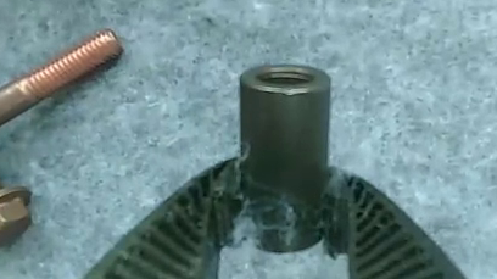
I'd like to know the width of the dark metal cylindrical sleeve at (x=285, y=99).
Approx. 17 mm.
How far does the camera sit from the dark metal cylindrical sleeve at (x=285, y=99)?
Approx. 106 mm.
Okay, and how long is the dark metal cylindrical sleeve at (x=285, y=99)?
Approx. 38 mm.
